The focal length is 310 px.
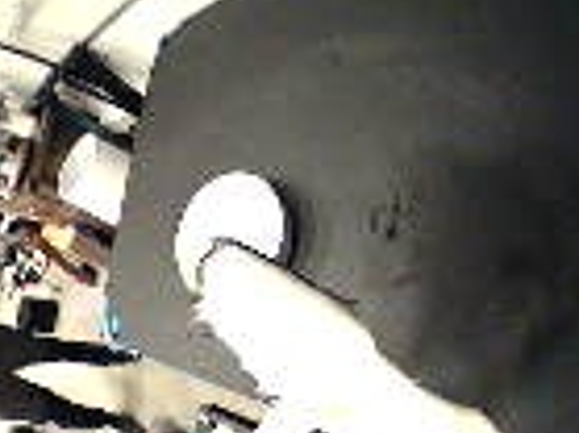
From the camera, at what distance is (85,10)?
2.592 feet

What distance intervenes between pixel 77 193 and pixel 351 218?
3.591 ft

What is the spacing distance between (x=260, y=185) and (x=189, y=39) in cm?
60.1

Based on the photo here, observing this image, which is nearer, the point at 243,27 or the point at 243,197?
the point at 243,197

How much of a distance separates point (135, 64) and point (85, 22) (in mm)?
254

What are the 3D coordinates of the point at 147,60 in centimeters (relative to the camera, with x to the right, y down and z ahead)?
(-46.3, -58.6, 105.6)

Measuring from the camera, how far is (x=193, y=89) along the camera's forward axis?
736 millimetres

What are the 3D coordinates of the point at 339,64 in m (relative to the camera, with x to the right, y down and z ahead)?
(0.098, -0.254, 0.556)

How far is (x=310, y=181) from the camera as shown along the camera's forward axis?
0.519 metres

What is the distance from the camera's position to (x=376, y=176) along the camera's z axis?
1.538 ft

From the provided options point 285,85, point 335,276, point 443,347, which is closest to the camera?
point 443,347

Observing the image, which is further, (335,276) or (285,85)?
(285,85)

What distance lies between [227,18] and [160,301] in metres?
0.704

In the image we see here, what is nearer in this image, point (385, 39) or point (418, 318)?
point (418, 318)

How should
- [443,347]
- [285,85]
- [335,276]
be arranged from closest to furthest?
1. [443,347]
2. [335,276]
3. [285,85]

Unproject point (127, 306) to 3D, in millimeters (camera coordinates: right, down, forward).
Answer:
(-335, 191, 614)

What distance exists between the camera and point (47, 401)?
3.388 feet

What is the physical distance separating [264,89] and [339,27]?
0.602 ft

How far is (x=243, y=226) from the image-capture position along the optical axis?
53.2 centimetres

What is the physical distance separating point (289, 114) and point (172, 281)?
1.214 feet

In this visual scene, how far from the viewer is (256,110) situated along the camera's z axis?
24.39 inches

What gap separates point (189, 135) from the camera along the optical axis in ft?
2.276

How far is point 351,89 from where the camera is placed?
53.0cm
